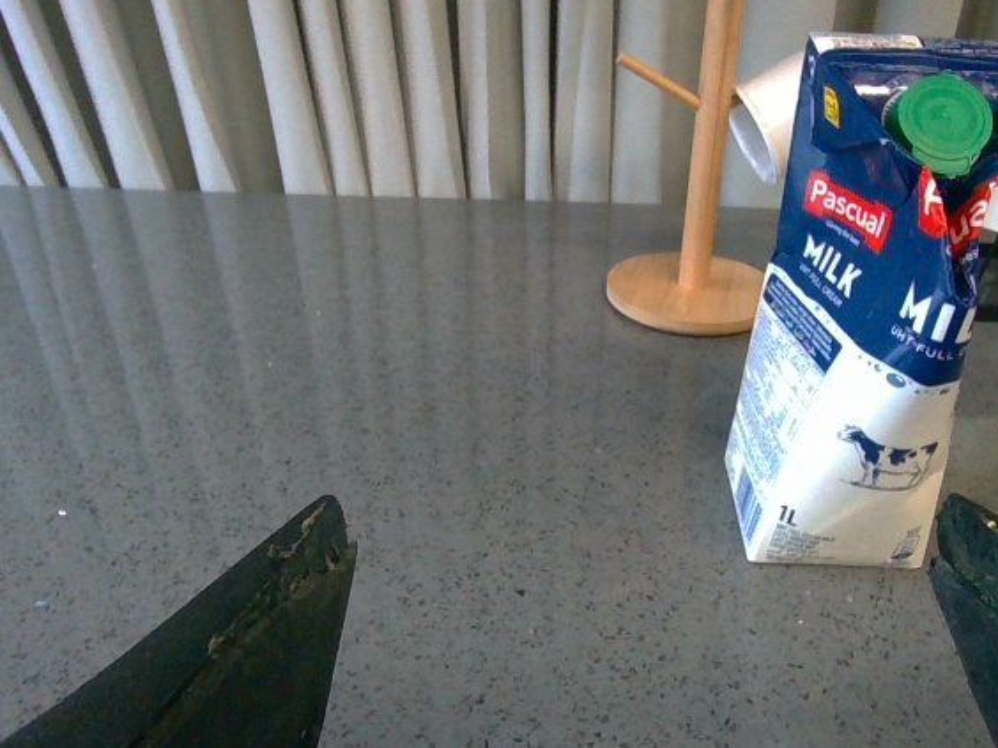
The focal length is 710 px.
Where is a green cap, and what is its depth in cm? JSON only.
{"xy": [942, 117], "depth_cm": 21.8}
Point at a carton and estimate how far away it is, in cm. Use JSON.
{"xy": [839, 442], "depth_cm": 25.1}
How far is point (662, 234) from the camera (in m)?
0.671
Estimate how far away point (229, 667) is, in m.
0.069
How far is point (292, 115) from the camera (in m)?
0.693
